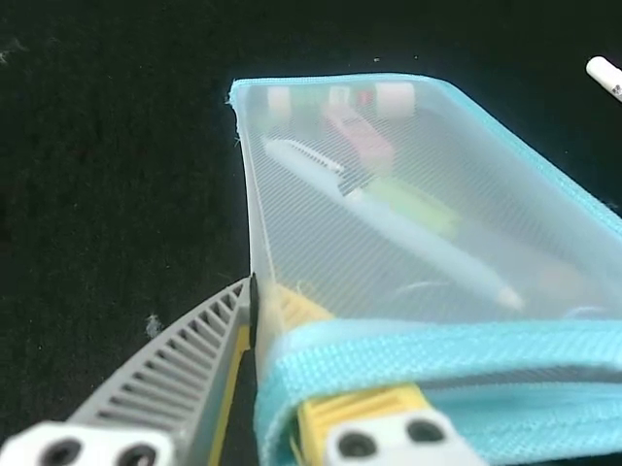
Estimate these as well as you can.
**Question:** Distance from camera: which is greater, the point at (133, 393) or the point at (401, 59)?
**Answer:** the point at (401, 59)

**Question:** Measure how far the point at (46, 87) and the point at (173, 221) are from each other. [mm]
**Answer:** 120 mm

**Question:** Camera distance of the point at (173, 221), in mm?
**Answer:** 256 mm

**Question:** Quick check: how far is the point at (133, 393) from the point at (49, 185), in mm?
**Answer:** 212 mm

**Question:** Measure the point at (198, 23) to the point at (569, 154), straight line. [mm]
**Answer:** 248 mm

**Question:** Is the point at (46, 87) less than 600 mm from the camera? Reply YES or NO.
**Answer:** YES

